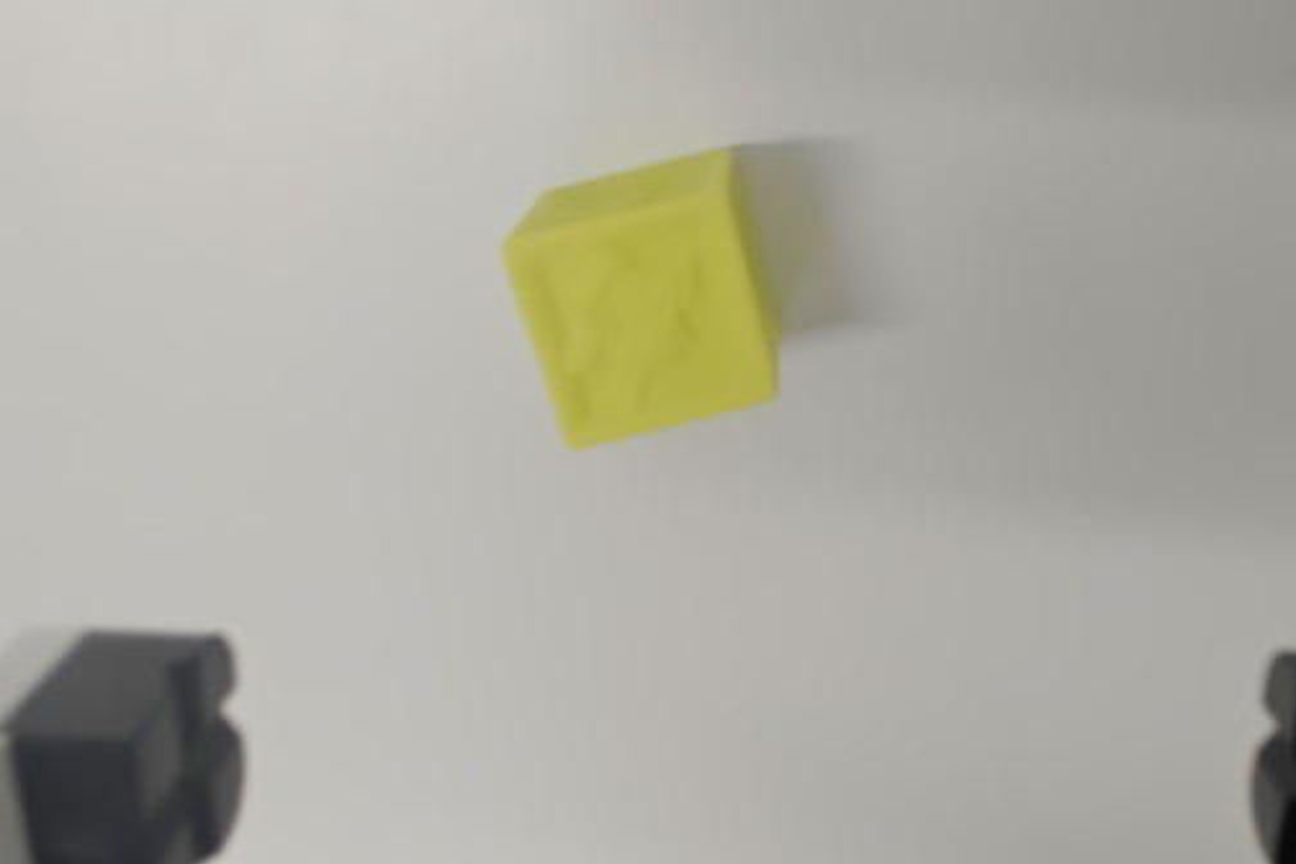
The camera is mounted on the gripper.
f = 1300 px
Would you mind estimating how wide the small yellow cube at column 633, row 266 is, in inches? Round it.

My estimate is 2 in.

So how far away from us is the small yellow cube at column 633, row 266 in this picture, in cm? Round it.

Looks like 30 cm.

